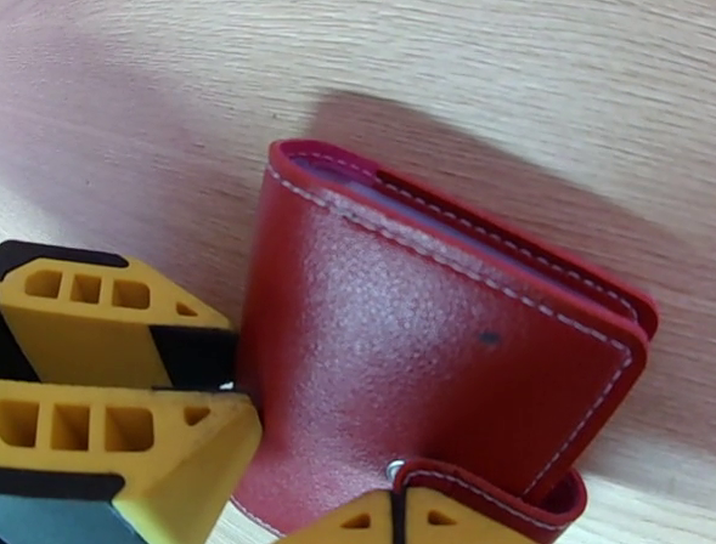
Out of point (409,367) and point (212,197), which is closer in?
point (409,367)
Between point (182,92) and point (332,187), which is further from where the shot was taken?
point (182,92)
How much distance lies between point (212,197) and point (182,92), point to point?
~0.027 metres
